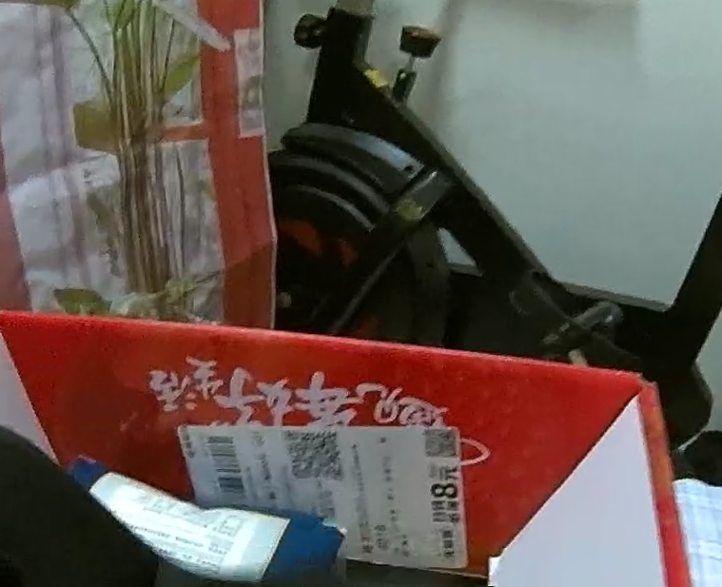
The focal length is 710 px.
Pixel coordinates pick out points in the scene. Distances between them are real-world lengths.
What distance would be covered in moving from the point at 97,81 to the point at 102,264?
0.213 meters

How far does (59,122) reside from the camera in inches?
27.51

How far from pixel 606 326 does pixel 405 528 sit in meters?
0.479

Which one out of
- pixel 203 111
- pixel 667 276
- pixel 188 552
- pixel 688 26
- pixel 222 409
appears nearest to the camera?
pixel 188 552

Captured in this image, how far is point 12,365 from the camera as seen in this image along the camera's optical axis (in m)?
0.328

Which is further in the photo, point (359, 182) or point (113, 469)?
point (359, 182)

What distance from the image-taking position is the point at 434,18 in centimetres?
119.0

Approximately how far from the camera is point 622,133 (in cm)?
107.2

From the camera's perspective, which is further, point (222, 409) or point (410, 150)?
point (410, 150)

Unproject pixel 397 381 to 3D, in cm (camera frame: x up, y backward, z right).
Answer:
(-3.5, -28.3, 1.4)

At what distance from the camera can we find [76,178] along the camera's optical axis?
73.4 cm

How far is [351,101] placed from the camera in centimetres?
100.9

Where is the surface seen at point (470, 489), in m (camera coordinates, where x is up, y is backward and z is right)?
(-0.083, -0.292, 0.047)

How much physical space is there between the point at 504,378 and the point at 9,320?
235 millimetres

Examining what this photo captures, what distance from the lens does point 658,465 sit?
21.5cm

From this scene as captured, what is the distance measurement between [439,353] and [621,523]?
98mm

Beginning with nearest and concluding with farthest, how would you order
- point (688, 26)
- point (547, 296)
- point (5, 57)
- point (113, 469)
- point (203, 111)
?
point (113, 469) < point (5, 57) < point (547, 296) < point (203, 111) < point (688, 26)

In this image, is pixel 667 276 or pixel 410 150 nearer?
pixel 410 150

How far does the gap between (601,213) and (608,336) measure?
471 mm

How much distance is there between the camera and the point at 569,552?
9.42 inches

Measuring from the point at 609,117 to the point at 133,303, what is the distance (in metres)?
0.768

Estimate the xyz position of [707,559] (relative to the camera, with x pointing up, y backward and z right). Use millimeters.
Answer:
(-139, -335, 190)

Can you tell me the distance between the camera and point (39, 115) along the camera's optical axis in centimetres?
67.5
